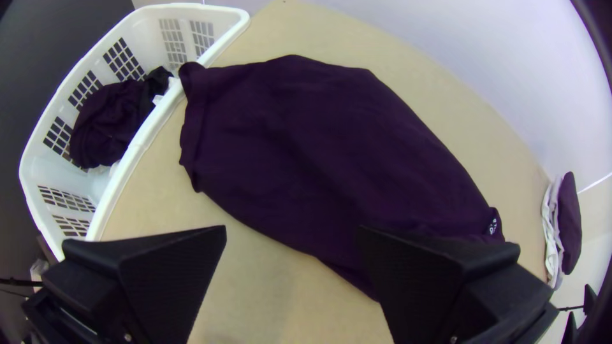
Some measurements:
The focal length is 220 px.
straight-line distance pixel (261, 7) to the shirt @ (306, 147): 60.9 cm.
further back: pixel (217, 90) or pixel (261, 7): Pixel (261, 7).
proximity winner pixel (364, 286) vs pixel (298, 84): Pixel (364, 286).
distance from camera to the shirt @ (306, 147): 22.8 cm.
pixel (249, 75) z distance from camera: 28.2 cm.
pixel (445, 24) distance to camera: 35.5 cm.
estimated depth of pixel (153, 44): 46.5 cm.
